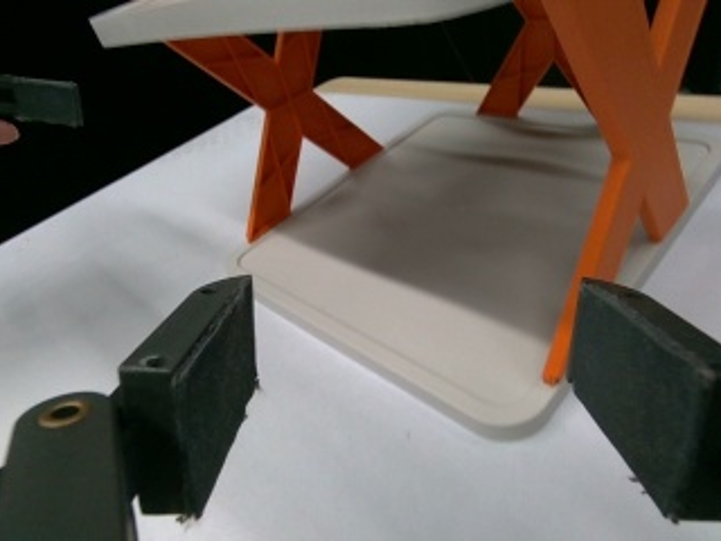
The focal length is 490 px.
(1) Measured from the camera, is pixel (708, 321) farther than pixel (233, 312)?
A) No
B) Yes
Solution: B)
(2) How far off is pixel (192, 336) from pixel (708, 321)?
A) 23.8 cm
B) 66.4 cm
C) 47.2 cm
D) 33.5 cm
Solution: A)
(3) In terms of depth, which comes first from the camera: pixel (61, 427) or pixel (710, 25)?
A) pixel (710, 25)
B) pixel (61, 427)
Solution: B)
